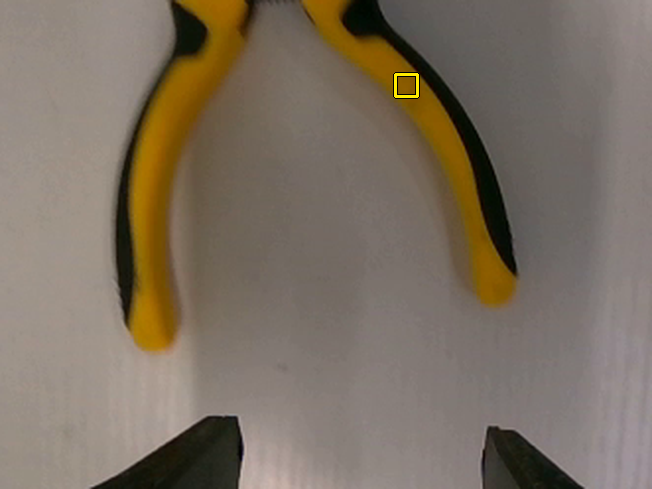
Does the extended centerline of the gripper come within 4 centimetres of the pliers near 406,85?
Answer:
yes
